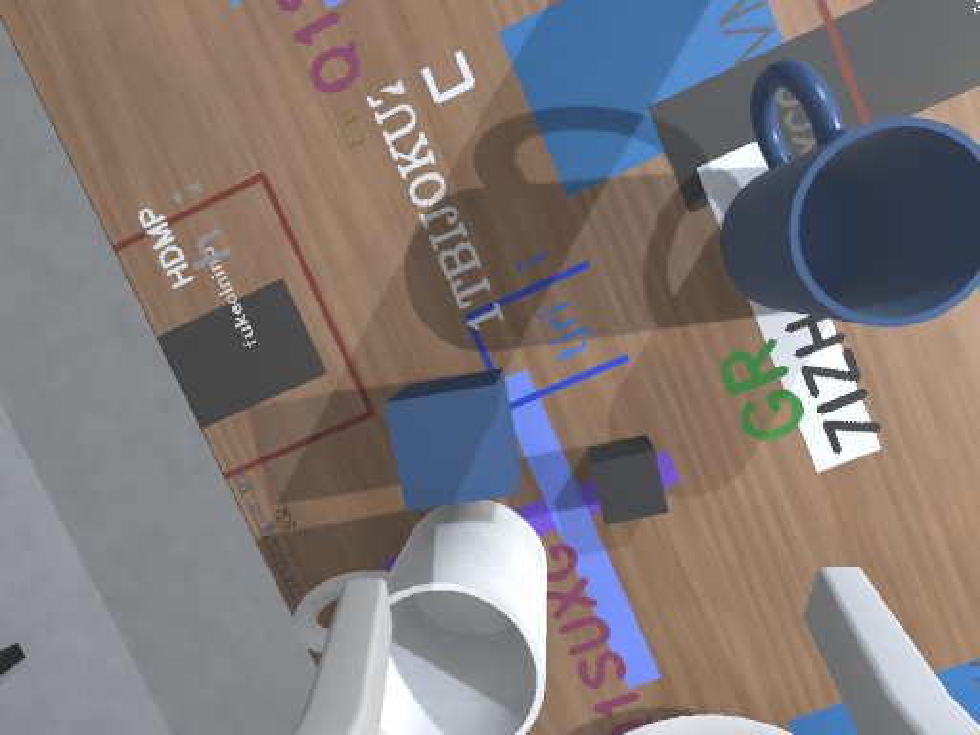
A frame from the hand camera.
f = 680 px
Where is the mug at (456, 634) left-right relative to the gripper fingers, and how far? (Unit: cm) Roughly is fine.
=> Left 3 cm.
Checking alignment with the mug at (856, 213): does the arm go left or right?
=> Right.
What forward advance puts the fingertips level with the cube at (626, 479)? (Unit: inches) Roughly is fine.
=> About 6 in.
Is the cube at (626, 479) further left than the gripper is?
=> No.
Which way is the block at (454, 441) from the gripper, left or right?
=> Left.
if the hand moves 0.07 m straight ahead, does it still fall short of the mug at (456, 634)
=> Yes.
